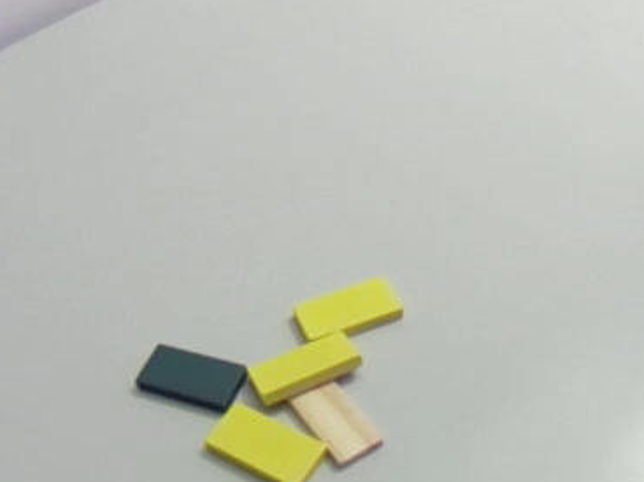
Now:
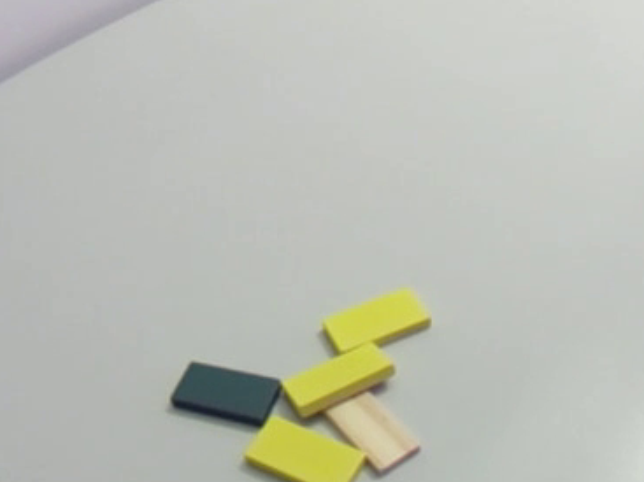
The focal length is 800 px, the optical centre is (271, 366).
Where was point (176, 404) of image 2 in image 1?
[140, 386]
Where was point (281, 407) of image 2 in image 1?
[245, 394]
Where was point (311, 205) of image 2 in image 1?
[291, 190]
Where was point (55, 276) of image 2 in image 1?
[31, 253]
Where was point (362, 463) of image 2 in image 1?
[322, 455]
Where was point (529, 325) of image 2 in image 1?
[504, 320]
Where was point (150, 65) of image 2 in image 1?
[141, 43]
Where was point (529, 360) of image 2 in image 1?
[502, 356]
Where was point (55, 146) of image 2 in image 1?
[41, 122]
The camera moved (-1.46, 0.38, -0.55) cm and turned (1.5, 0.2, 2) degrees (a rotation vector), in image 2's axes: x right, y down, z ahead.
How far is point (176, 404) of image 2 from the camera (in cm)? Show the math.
In image 1: (140, 386)
Lens distortion: small
With the camera's turn undone = (140, 386) rotated by (-1.5, -0.2, -2) degrees = (138, 412)
Disparity in x = 138 − 176 = -38 px
Pixels from centre = 138 − 271 = -133 px
Depth = (focal length × move right − pixels from centre × move ahead) ÷ disparity = (800 × (-1.46) − (-133) × (-0.55)) ÷ (-38) = (-1168 − 73.15) ÷ (-38) = -1241.15 ÷ (-38) = 32.7 cm
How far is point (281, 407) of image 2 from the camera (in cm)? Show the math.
In image 1: (245, 394)
Lens distortion: small
With the camera's turn undone = (245, 394) rotated by (-1.5, -0.2, -2) degrees = (244, 416)
Disparity in x = 244 − 281 = -37 px
Pixels from centre = 244 − 271 = -27 px
Depth = (focal length × move right − pixels from centre × move ahead) ÷ disparity = (800 × (-1.46) − (-27) × (-0.55)) ÷ (-37) = (-1168 − 14.85) ÷ (-37) = -1182.85 ÷ (-37) = 32.0 cm
